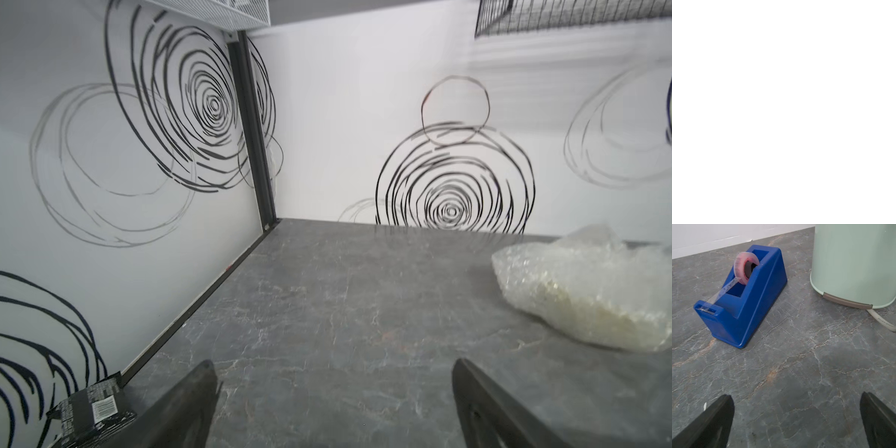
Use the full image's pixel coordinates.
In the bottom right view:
How big is the sideways gap from the hand to the tape dispenser @ (741,296), and which way?
Left 7.8 cm.
How big is the sideways gap from the hand to the toaster @ (857,248), and which way?
Right 6.5 cm.
by how far is the tape dispenser @ (741,296) above or below the gripper axis in the wrist cam image
Up 2.3 cm.
wrist cam: the toaster @ (857,248) above or below the jaws' center line, how far
Up 8.2 cm.
